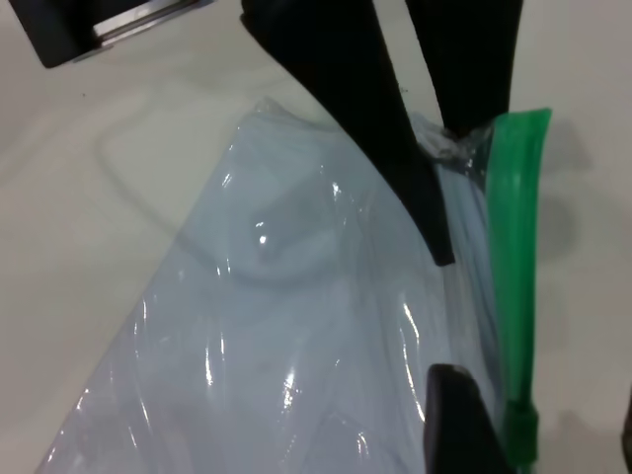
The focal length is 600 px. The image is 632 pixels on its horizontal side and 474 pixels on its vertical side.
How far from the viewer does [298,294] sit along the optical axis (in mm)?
275

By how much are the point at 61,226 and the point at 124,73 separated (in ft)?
0.310

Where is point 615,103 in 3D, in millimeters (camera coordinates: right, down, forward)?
(134, -61, 266)

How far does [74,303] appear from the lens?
0.982ft

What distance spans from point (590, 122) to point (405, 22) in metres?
0.106

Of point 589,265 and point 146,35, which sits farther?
point 146,35

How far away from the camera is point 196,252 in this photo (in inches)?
11.62

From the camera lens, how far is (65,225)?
31.7 centimetres

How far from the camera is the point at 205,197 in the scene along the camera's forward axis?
0.303 metres

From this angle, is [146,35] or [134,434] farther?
[146,35]

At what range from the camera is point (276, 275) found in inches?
11.05

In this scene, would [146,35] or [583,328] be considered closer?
[583,328]

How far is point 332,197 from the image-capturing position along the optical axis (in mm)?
288

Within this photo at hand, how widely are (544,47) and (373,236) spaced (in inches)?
4.72

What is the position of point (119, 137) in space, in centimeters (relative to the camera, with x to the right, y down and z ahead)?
(-10.4, -5.7, 32.8)

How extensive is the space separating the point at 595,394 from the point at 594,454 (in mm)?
22

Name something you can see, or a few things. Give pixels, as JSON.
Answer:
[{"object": "small green slider", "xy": [521, 430]}]

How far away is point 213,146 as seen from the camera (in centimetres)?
31.2
